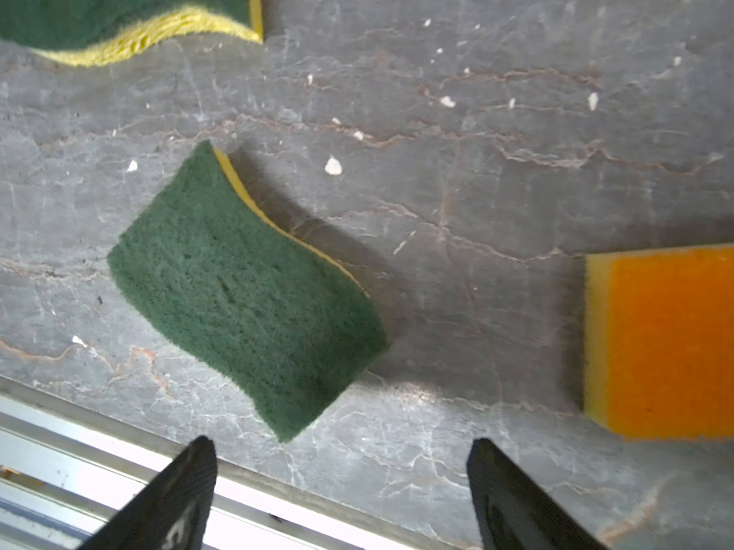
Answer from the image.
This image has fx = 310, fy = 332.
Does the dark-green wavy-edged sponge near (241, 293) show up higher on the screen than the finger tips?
yes
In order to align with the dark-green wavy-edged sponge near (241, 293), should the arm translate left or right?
left
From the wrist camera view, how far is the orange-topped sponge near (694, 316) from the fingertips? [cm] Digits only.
13.9
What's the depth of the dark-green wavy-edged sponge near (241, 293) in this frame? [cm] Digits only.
13.0
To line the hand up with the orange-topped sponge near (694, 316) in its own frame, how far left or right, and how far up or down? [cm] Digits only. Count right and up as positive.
13.2, 2.3
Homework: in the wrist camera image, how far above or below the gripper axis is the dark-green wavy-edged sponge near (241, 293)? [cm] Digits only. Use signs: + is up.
2.4
